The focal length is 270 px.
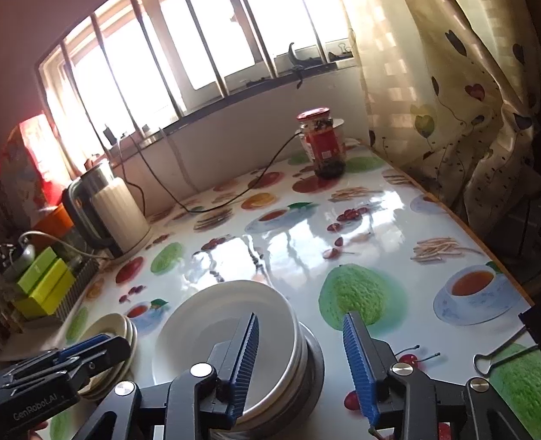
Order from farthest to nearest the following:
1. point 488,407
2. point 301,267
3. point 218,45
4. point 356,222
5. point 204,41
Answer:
point 218,45
point 204,41
point 356,222
point 301,267
point 488,407

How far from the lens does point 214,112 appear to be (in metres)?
0.67

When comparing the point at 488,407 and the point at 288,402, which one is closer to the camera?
the point at 488,407

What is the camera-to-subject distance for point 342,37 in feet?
2.01

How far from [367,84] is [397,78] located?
0.09 m

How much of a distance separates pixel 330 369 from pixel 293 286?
117mm

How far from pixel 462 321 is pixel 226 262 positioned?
32.4 centimetres

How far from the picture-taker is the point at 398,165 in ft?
1.84

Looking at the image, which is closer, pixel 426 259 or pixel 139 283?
pixel 426 259

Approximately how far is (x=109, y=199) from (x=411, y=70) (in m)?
0.70

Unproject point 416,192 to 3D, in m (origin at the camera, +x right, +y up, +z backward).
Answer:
(0.220, 0.047, -0.357)

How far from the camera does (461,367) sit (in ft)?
0.46

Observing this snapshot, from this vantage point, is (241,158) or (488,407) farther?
(241,158)

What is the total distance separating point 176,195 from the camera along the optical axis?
769mm

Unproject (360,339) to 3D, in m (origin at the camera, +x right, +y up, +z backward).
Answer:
(0.033, -0.044, -0.088)

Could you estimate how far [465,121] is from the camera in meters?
0.42

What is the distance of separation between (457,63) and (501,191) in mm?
307

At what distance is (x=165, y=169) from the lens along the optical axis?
0.74m

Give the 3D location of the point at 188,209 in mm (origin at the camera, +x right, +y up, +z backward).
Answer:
(-219, 30, -682)

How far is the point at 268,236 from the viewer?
413 millimetres

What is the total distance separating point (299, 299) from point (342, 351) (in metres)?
0.09

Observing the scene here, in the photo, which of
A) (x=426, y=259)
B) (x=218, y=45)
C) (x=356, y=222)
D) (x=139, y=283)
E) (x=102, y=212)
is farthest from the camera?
(x=218, y=45)

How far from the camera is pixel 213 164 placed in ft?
2.41
